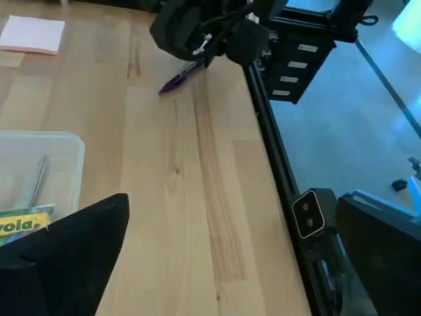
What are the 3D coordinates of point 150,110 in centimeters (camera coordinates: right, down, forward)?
(-8.2, -6.4, 38.7)

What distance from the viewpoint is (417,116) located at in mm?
1859

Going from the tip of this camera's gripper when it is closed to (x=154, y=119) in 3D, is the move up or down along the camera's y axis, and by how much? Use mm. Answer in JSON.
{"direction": "up", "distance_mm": 73}

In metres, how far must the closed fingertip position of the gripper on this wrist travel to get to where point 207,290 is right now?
0.19

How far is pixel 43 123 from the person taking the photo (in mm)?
337

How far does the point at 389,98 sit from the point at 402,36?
1.06 metres

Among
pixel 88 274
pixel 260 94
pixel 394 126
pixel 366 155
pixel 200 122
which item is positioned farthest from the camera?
pixel 394 126

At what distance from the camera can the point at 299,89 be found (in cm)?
70.2

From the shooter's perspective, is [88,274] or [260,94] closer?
[88,274]

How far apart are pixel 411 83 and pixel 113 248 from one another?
2571 mm

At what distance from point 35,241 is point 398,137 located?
6.520 feet

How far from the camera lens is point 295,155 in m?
1.39

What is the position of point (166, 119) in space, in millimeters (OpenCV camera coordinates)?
(-59, -52, 385)

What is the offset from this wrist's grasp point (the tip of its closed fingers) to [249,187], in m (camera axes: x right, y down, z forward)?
(0.039, 0.016, 0.243)

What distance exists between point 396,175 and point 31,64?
166.0 cm

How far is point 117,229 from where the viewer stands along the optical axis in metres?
0.10

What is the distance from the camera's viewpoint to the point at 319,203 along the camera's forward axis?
0.956 feet

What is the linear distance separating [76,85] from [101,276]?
0.36 metres

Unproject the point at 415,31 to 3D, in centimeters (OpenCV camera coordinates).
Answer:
(176.9, -108.3, 245.4)

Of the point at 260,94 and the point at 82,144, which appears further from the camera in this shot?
the point at 260,94

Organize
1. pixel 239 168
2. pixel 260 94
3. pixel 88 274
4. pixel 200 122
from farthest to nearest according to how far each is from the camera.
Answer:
pixel 260 94
pixel 200 122
pixel 239 168
pixel 88 274

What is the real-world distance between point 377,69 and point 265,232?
2256 mm

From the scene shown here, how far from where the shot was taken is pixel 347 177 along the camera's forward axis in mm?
1388

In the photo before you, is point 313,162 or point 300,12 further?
point 313,162

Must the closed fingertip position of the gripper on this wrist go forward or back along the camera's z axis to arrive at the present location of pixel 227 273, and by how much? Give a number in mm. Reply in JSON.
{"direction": "forward", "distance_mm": 175}

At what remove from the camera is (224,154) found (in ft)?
1.22

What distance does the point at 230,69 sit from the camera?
1.588 ft
